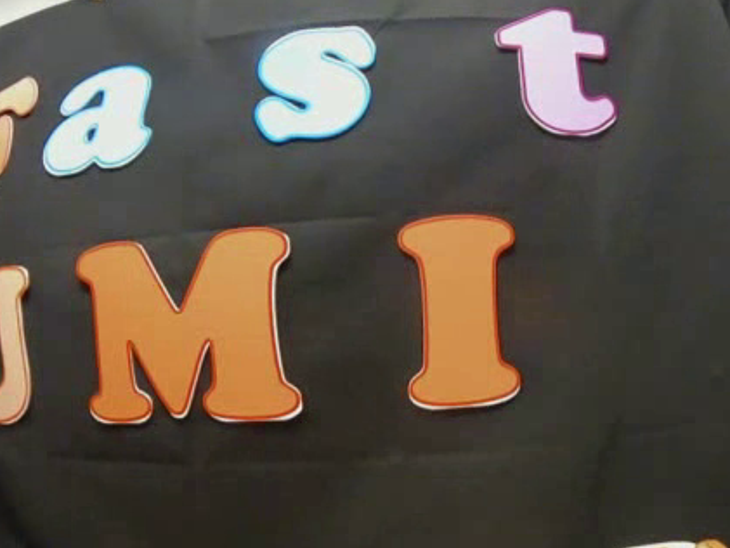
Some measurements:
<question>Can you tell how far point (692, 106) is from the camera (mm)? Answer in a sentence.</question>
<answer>The depth is 787 mm.</answer>
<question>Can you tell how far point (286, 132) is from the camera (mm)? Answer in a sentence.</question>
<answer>The depth is 834 mm.</answer>
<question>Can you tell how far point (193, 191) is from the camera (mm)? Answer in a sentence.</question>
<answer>The depth is 836 mm.</answer>
